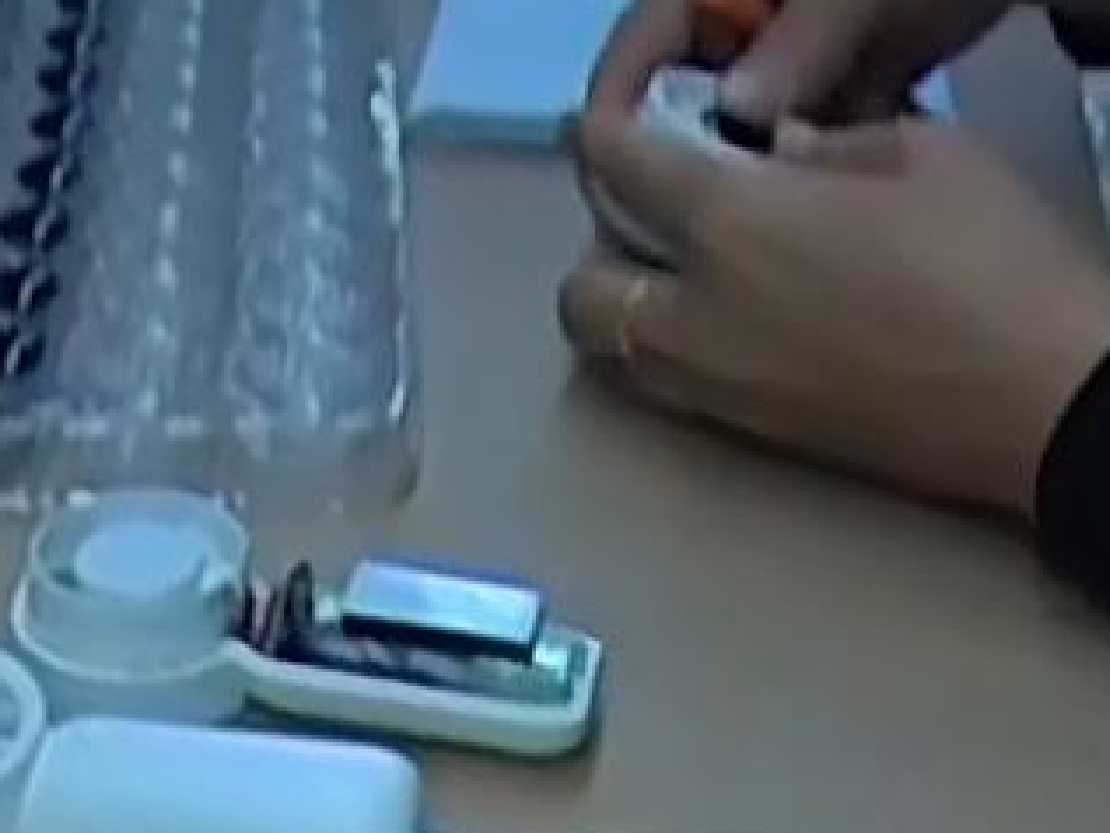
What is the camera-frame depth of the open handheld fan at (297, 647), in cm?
50.7
